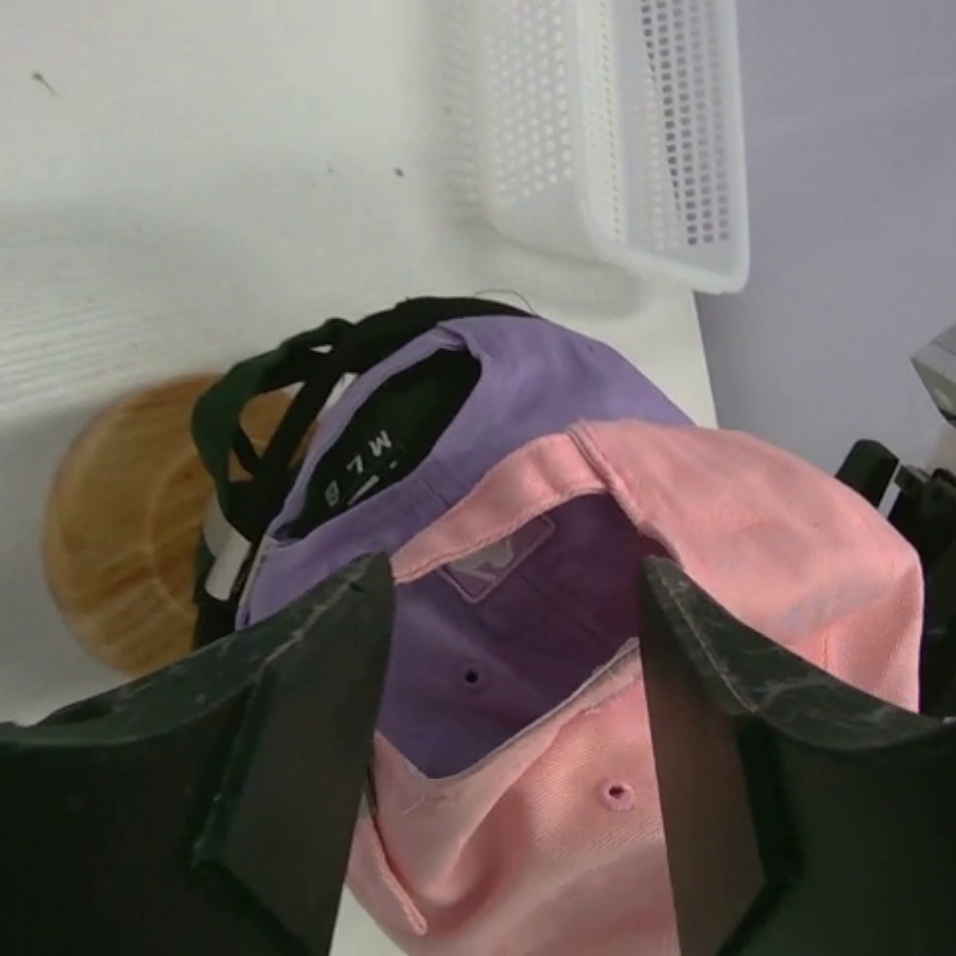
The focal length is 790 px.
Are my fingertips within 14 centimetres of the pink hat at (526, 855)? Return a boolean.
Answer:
true
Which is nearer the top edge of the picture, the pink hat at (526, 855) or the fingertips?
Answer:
the fingertips
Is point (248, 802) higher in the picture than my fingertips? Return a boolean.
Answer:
false
